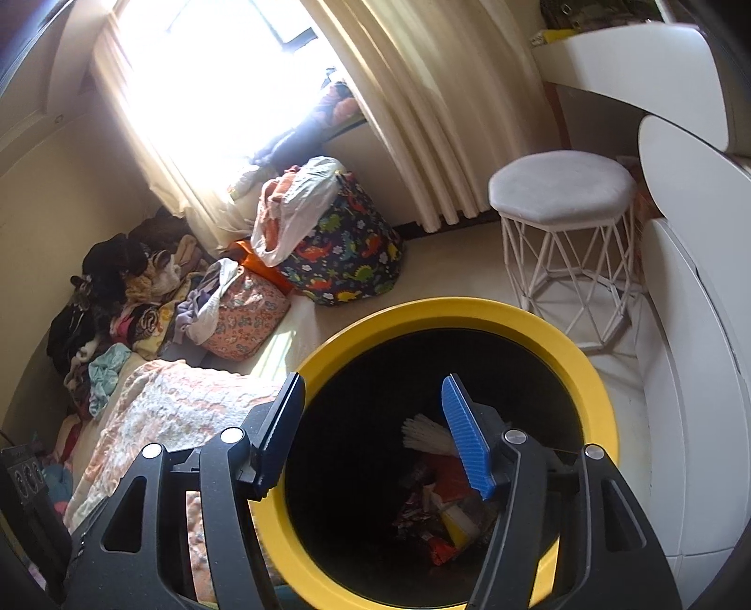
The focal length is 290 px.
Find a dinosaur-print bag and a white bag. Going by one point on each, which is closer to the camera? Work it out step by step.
Dinosaur-print bag: at (350, 255), depth ≈ 109.4 cm
White bag: at (314, 189), depth ≈ 95.3 cm
Depths: 95.3 < 109.4
Answer: white bag
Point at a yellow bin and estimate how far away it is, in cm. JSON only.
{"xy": [324, 524], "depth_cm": 19.8}
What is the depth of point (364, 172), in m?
1.19
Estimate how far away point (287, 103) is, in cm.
123.1
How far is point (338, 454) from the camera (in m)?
0.26
